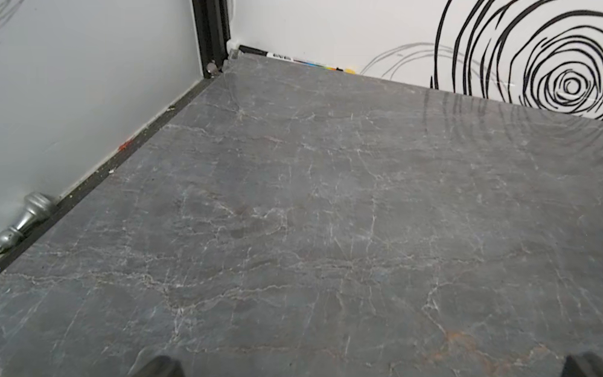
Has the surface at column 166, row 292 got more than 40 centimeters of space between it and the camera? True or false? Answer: False.
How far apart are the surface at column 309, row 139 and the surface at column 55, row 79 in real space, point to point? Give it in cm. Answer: Straight line: 20.4 centimeters.
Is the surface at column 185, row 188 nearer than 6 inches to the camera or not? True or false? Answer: False.
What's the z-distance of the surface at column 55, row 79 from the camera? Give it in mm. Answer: The camera is 350 millimeters from the surface at column 55, row 79.
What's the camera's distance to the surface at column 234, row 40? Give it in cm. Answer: Its depth is about 53.1 centimeters.
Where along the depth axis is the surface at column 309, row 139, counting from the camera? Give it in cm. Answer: I'd estimate 36.3 centimeters.
